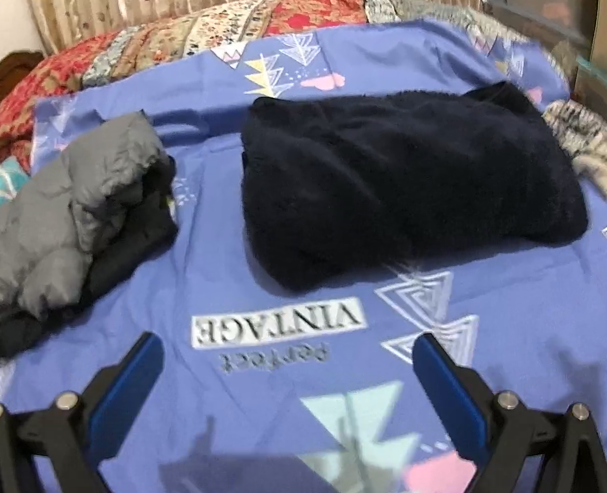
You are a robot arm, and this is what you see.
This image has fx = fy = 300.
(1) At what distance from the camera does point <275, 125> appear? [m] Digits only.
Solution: 0.330
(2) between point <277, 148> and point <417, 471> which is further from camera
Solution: point <277, 148>
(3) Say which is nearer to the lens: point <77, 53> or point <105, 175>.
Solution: point <105, 175>
